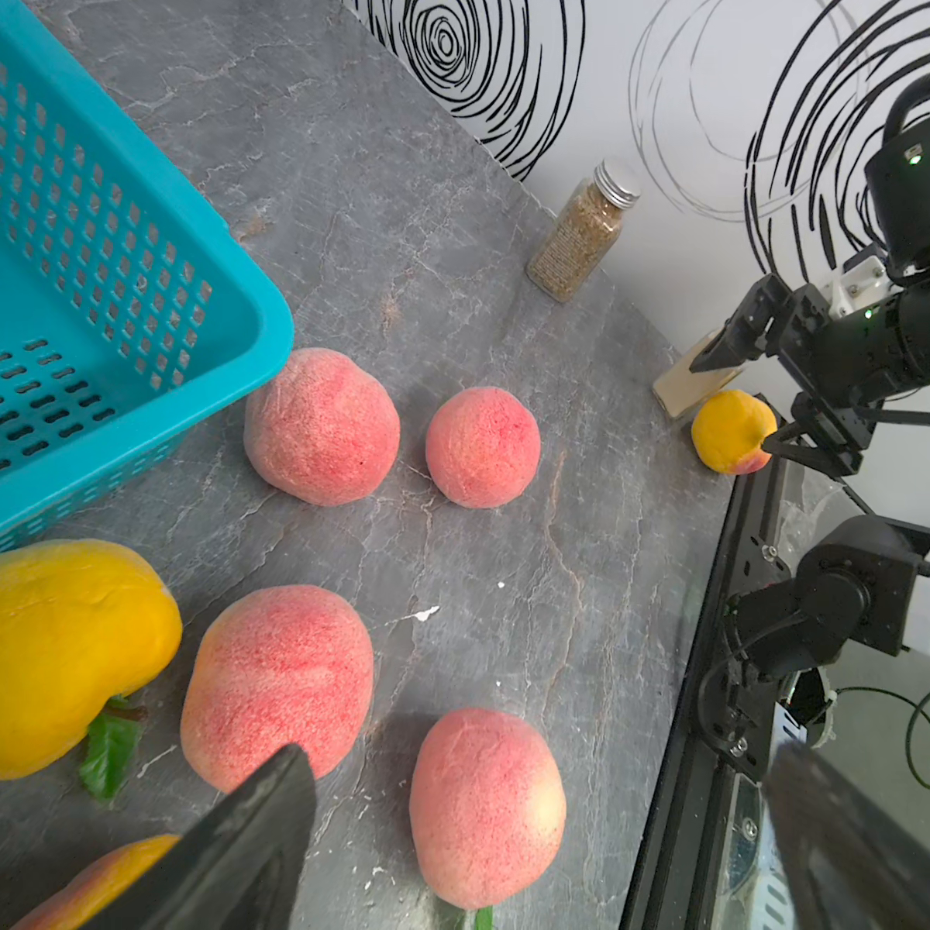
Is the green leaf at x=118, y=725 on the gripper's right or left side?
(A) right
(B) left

B

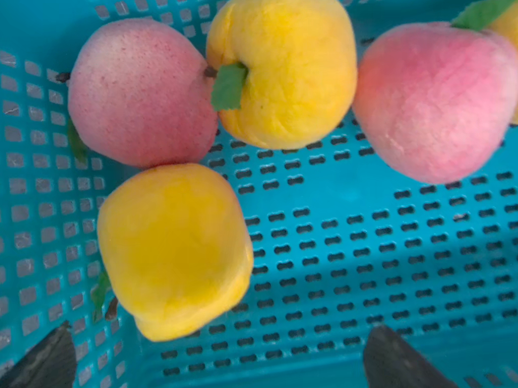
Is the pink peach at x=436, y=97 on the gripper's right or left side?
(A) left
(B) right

B

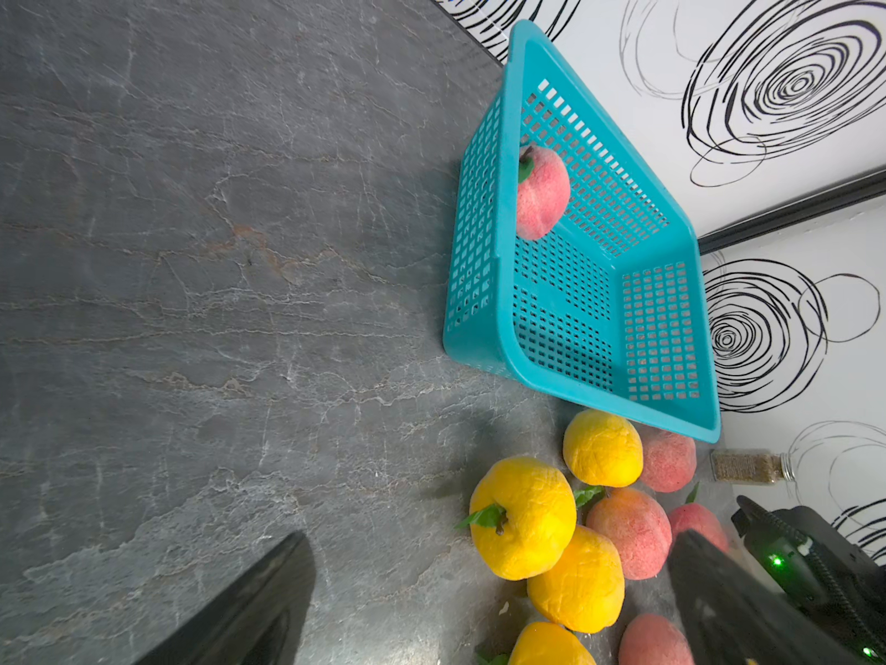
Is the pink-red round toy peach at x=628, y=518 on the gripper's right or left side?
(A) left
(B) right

B

